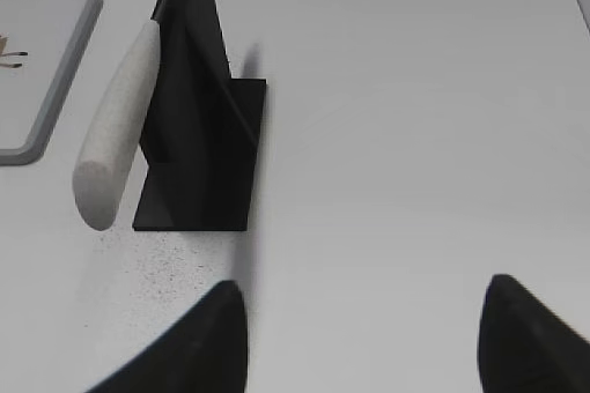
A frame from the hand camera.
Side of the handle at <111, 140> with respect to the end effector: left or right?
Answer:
left
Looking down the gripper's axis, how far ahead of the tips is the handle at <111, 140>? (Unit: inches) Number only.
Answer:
5.7
